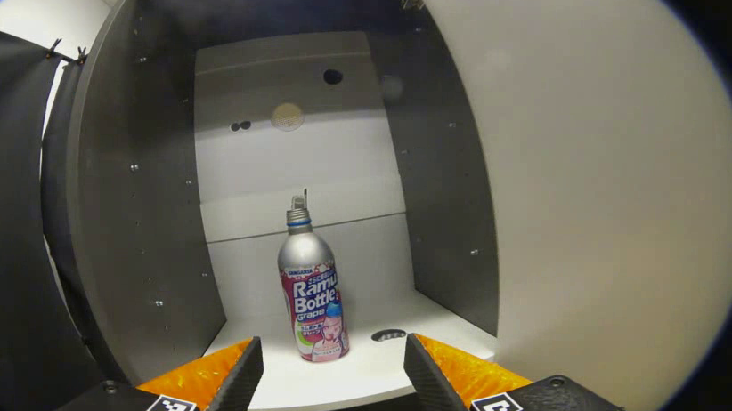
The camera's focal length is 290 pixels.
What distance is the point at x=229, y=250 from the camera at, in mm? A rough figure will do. around 402 mm
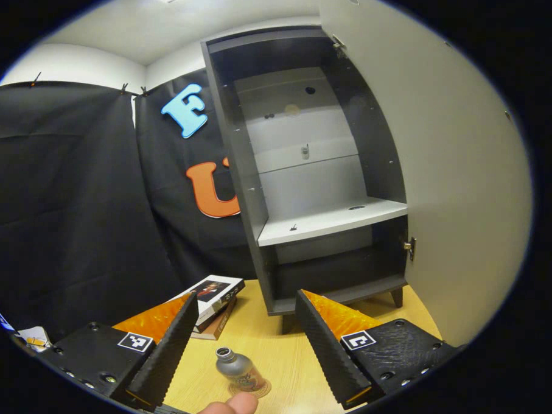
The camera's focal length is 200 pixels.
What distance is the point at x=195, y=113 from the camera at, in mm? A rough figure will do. around 801 mm
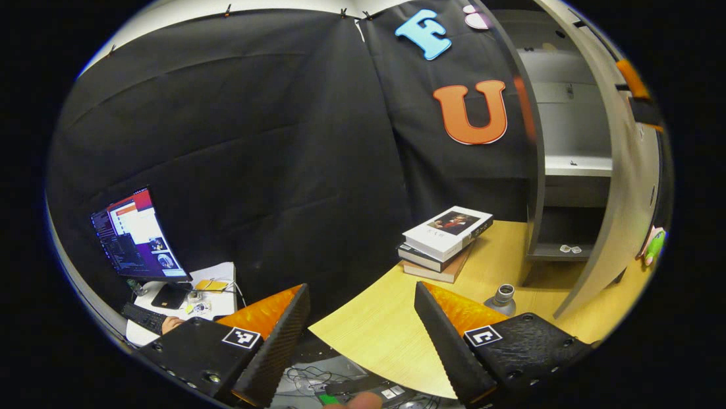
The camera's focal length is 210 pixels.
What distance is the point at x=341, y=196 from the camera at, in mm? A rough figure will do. around 844 mm
